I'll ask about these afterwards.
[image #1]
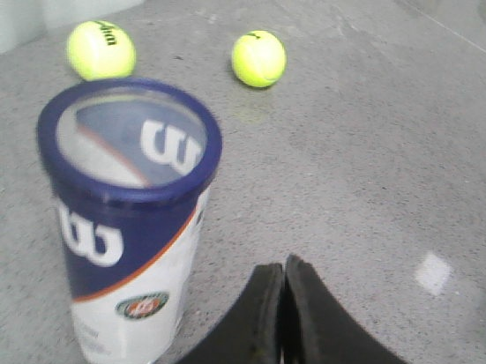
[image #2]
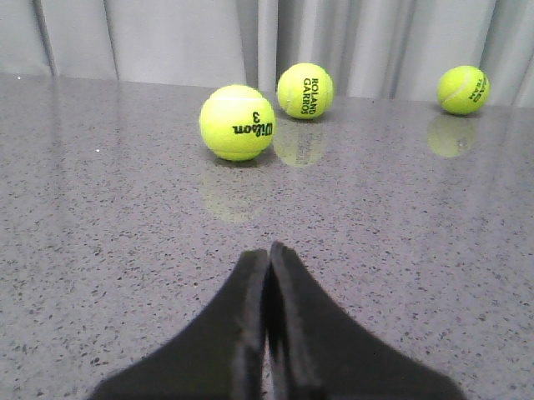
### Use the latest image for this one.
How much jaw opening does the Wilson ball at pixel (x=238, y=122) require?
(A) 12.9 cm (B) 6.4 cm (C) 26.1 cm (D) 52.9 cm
(B)

